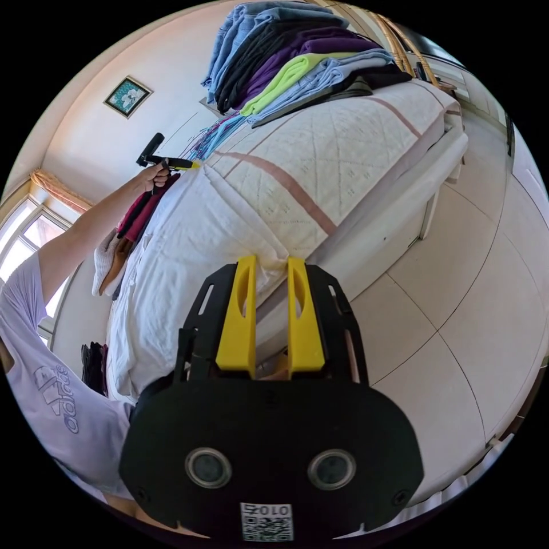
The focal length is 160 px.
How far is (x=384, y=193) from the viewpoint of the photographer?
156 millimetres

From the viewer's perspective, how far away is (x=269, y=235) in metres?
0.164

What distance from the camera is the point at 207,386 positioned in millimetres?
48
